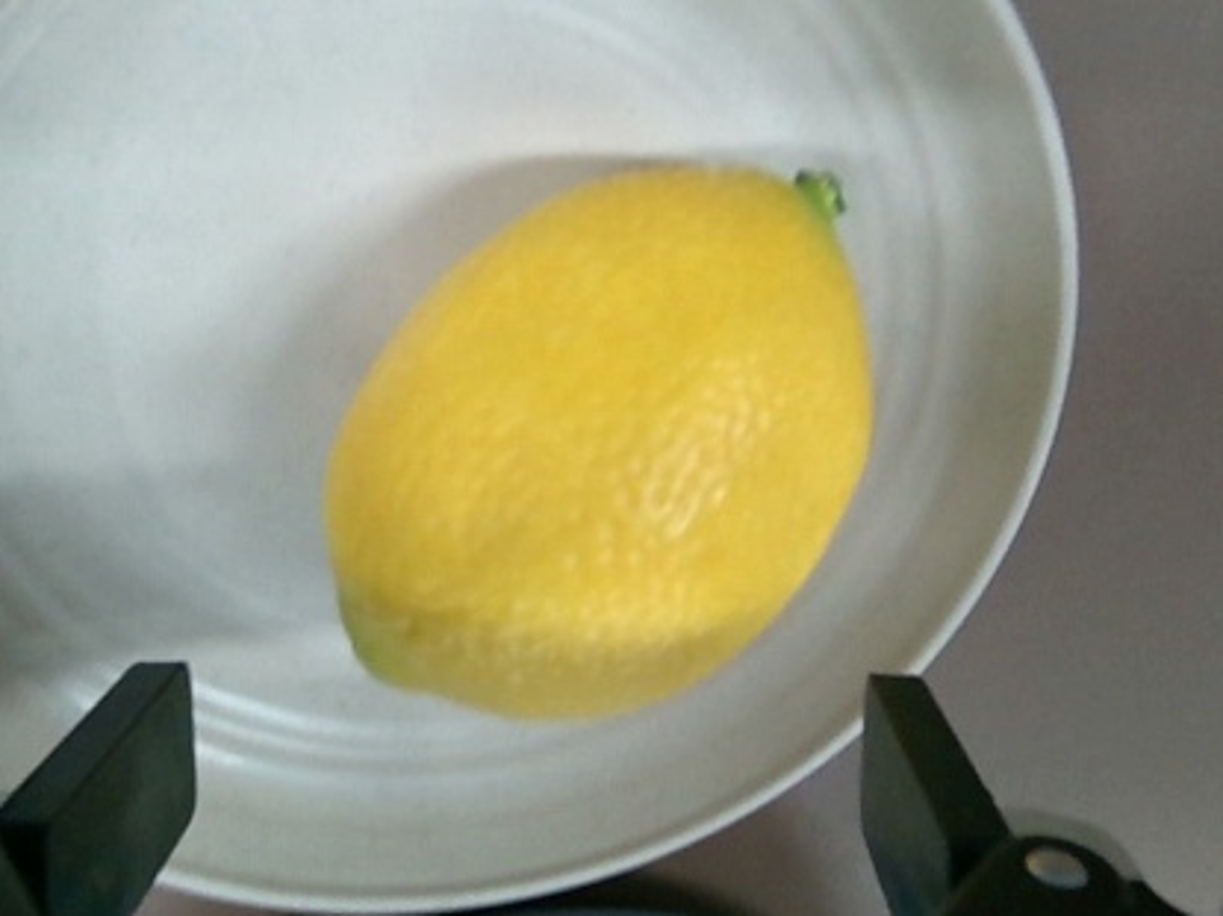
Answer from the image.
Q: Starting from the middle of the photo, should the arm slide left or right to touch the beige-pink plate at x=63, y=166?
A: left
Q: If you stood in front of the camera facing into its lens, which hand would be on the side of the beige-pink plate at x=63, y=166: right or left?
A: right
